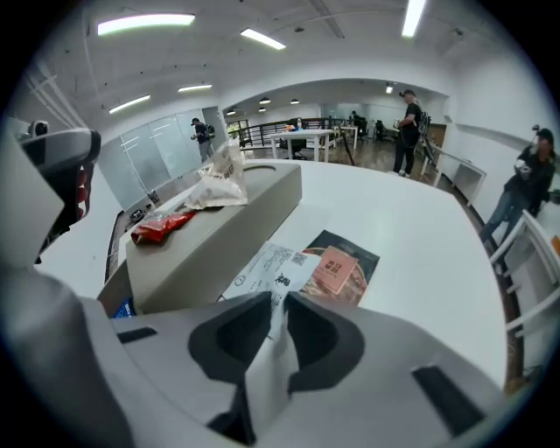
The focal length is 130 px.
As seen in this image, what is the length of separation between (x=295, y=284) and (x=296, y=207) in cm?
13.5

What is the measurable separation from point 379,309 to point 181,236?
0.189m

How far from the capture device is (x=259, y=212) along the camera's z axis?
13.8cm

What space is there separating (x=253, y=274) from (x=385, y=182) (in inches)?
13.95

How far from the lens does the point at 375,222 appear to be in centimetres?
17.7

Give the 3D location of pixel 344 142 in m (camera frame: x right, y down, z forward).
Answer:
(1.176, -1.593, 2.092)

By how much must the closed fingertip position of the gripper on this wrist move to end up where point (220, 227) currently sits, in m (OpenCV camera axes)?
(-0.042, -0.052, -0.005)

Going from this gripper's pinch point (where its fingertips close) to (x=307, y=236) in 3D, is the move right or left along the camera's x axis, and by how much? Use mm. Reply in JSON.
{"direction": "right", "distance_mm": 42}

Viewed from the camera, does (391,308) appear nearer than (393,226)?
Yes

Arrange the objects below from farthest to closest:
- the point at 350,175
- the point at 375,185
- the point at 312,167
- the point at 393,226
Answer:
the point at 312,167 > the point at 350,175 > the point at 375,185 > the point at 393,226

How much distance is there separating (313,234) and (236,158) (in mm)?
133

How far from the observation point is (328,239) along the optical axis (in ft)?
0.542

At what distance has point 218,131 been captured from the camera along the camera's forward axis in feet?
15.232

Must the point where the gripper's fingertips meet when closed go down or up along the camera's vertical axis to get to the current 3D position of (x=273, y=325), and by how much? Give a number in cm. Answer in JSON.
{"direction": "down", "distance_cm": 3.3}

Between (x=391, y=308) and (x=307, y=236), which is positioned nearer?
(x=391, y=308)

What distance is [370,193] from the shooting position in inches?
9.33

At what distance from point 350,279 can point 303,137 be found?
2041 millimetres

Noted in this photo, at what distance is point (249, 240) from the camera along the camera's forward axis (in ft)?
0.444

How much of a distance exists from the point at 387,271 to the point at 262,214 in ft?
0.504

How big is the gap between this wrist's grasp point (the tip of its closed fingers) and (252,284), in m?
0.029

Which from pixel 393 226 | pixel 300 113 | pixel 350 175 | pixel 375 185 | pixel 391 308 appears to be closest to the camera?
pixel 391 308

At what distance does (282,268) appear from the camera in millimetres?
137

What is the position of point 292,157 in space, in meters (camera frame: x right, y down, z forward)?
(0.227, -1.425, 2.496)

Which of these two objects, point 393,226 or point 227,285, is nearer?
point 227,285

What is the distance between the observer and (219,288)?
0.111m

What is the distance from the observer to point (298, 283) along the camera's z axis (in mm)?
124

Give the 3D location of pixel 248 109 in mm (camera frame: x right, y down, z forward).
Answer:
(-1330, -4799, 4274)
